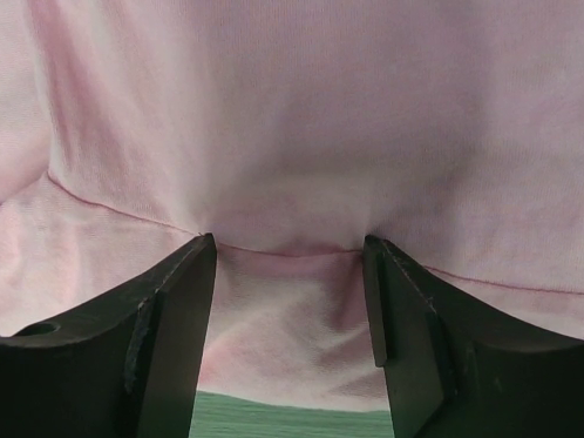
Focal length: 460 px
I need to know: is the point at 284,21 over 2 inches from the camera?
Yes
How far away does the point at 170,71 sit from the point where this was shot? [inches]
5.4 inches
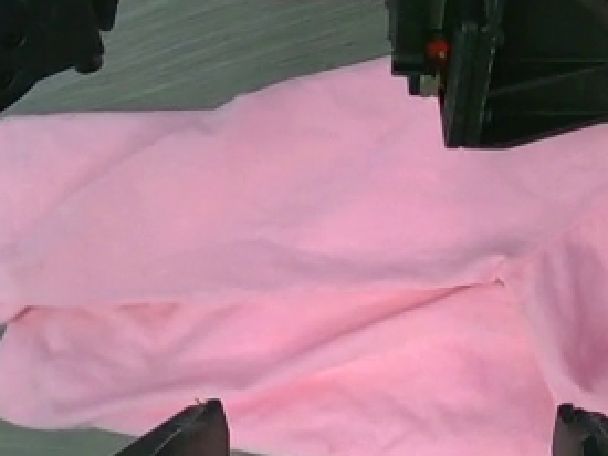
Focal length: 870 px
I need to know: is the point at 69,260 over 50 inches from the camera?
No
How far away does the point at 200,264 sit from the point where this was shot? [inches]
19.0 inches
